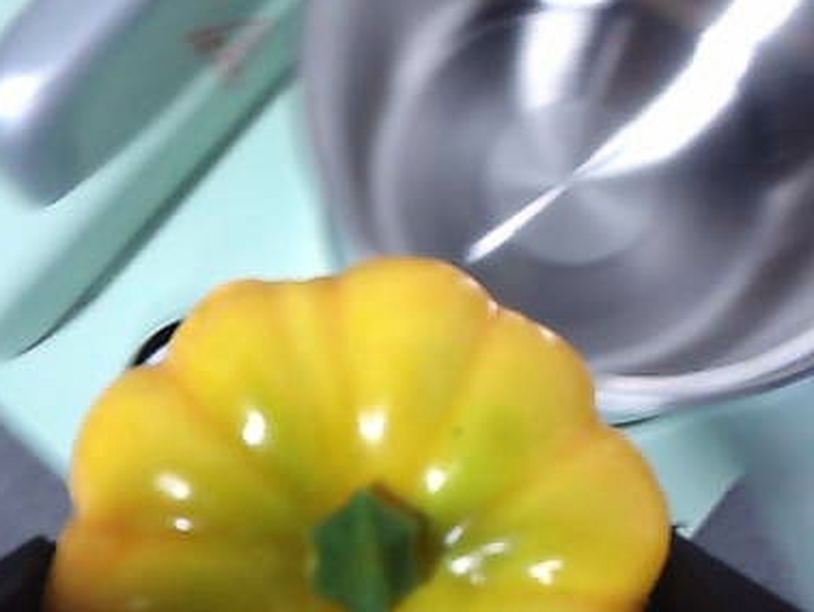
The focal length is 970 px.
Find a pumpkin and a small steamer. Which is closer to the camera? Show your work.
Pumpkin: at (362, 550), depth ≈ 9.1 cm
Small steamer: at (657, 78), depth ≈ 28.3 cm
Comparison: 9.1 < 28.3
Closer: pumpkin
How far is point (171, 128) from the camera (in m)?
0.276
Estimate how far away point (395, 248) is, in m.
0.238
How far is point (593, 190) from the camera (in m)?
0.296
